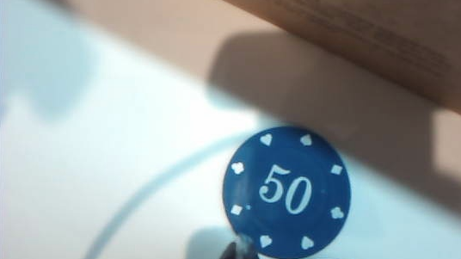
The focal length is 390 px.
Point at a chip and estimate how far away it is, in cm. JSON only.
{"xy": [286, 189], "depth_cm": 11.9}
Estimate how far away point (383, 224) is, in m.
0.116
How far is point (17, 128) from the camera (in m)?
0.137
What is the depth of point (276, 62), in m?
0.127
